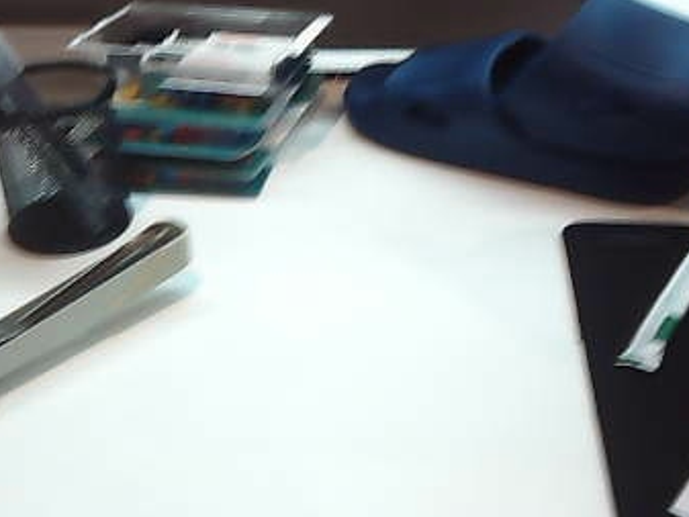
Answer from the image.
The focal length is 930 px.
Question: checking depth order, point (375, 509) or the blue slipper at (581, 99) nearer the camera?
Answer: point (375, 509)

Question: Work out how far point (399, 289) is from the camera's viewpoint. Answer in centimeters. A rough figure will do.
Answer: about 54 cm

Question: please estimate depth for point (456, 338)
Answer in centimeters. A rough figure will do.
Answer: about 50 cm

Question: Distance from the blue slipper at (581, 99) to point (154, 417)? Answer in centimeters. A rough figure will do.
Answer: about 34 cm

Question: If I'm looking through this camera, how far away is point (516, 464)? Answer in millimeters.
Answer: about 425 mm

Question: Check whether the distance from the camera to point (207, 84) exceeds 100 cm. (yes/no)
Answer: no

